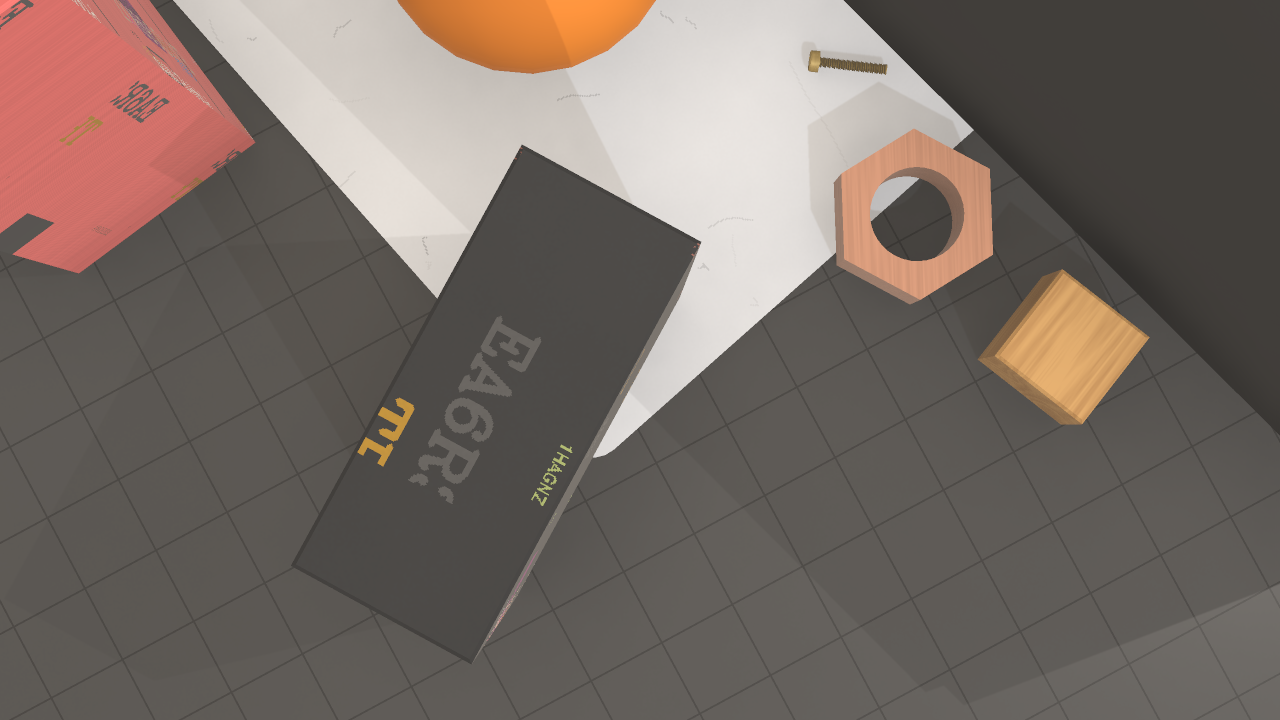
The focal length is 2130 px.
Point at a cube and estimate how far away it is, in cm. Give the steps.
Position in the image: (1063, 348)
Edges: (1026, 396), (1101, 300)
Apparent size = √((1101 − 1026)² + (396 − 300)²) = 122 px
Real size ≈ 3.1 cm
Distance = focal length × real size ÷ apparent size = 2130 × 3.1 ÷ 122 = 54.1 cm
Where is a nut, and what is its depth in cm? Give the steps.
Position in the image: (961, 198)
Edges: (837, 263), (989, 169)
Apparent size = √((989 − 837)² + (263 − 169)²) = 179 px
Real size ≈ 4.6 cm
Distance = focal length × real size ÷ apparent size = 2130 × 4.6 ÷ 179 = 54.7 cm
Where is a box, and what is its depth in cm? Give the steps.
Position in the image: (499, 405)
Edges: (384, 616), (615, 195)
Apparent size = √((615 − 384)² + (616 − 195)²) = 480 px
Real size ≈ 9.0 cm
Distance = focal length × real size ÷ apparent size = 2130 × 9.0 ÷ 480 = 39.9 cm
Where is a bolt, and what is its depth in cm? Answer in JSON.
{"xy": [841, 64], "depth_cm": 56.7}
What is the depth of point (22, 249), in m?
0.51
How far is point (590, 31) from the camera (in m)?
0.52
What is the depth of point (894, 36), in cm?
55.8
